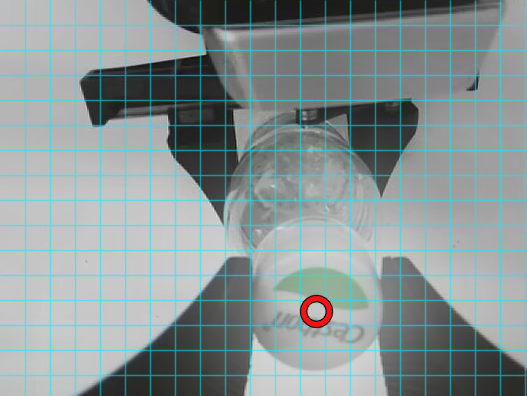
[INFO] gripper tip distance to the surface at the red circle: 0.5 in
